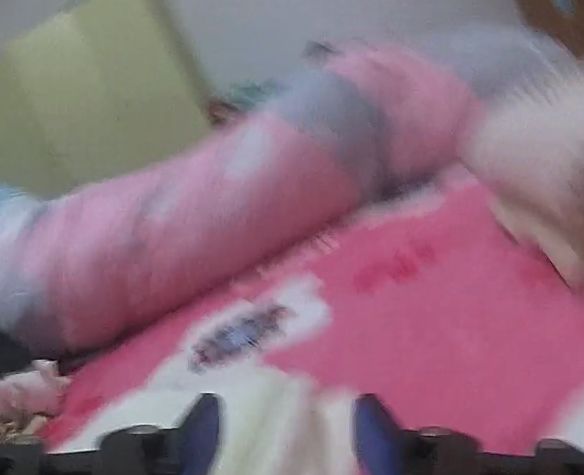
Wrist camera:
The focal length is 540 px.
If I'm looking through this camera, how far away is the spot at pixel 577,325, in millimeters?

325 millimeters.

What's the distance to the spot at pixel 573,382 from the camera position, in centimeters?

27.1 centimeters.

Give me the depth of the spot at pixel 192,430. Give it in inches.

3.8 inches.

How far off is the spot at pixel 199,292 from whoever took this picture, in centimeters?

84.2 centimeters.

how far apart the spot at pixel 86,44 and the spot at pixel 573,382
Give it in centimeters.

243.3 centimeters.

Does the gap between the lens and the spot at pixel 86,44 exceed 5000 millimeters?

No.

